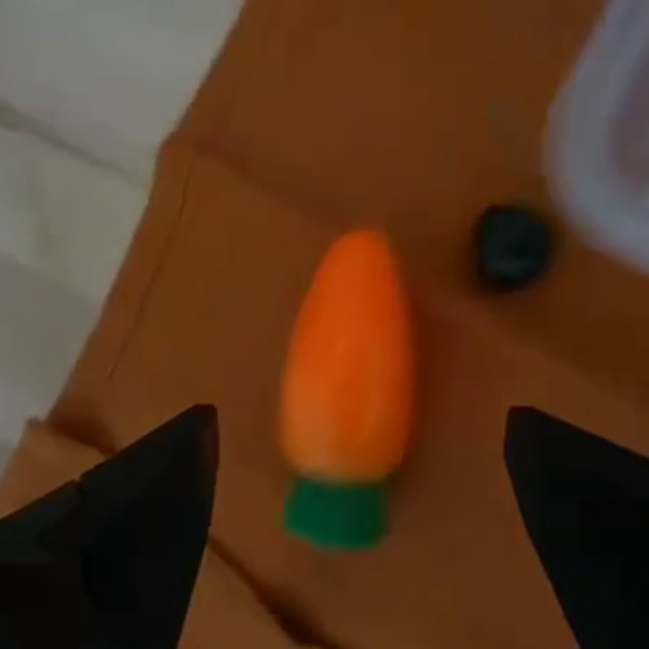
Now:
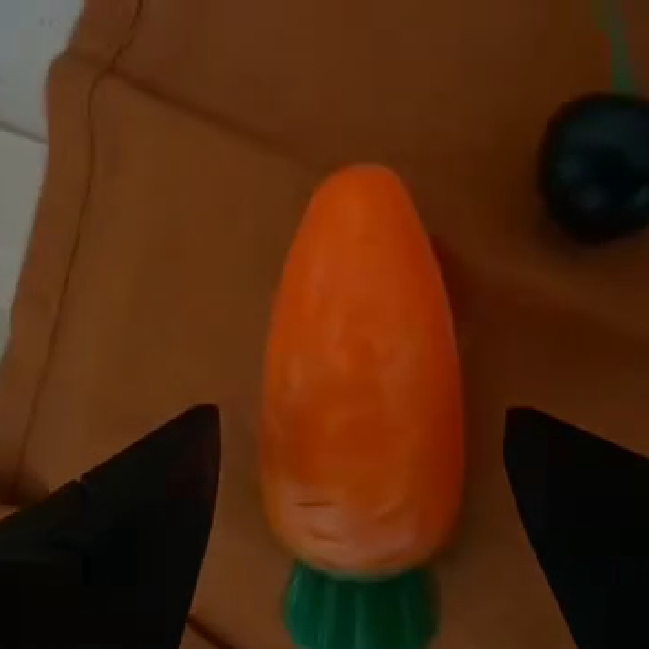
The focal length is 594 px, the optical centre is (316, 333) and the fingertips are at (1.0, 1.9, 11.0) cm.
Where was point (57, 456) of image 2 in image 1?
[123, 410]
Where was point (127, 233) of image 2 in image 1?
[199, 261]
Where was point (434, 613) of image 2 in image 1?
[385, 520]
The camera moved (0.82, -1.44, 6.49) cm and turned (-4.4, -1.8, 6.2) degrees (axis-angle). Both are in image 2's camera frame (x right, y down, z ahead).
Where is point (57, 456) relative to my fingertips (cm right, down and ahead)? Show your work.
Same point in image 1: (123, 410)
Lens distortion: small
With the camera's turn undone = (123, 410) rotated by (4.4, 1.8, -6.2) degrees = (152, 383)
Disparity in x = 152 - 57 = 95 px
Pixels from centre = 152 - 316 = -164 px
Depth = (focal length · move right - pixels from centre · move ahead) / disparity = (594 · 0.82 - (-164) · 6.49) / 95 = (487.08 - (-1064.36)) / 95 = 1551.44 / 95 = 16.3 cm
Right of the camera = (x - centre x) · depth / focal length = (57 - 316) · 16.3 / 594 = -7.1 cm
Down from the camera = (y - centre y) · depth / focal length = (456 - 333) · 16.3 / 594 = 3.4 cm
From the fingertips = (right, down, depth) - fingertips = (-7.1, 3.4, 16.3) - (1.0, 1.9, 11.0) = (-8.1, 1.5, 5.3) cm
Would the fingertips close on that exact spot? no
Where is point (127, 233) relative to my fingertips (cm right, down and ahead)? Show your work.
Same point in image 1: (199, 261)
Lens distortion: small
With the camera's turn undone = (199, 261) rotated by (4.4, 1.8, -6.2) degrees = (207, 227)
Disparity in x = 207 - 127 = 80 px
Pixels from centre = 207 - 316 = -109 px
Depth = (focal length · move right - pixels from centre · move ahead) / disparity = (594 · 0.82 - (-109) · 6.49) / 80 = (487.08 - (-707.41)) / 80 = 1194.49 / 80 = 14.9 cm
Right of the camera = (x - centre x) · depth / focal length = (127 - 316) · 14.9 / 594 = -4.7 cm
Down from the camera = (y - centre y) · depth / focal length = (233 - 333) · 14.9 / 594 = -2.5 cm
From the fingertips = (right, down, depth) - fingertips = (-4.7, -2.5, 14.9) - (1.0, 1.9, 11.0) = (-5.7, -4.4, 3.9) cm
Would the fingertips close on that exact spot? no
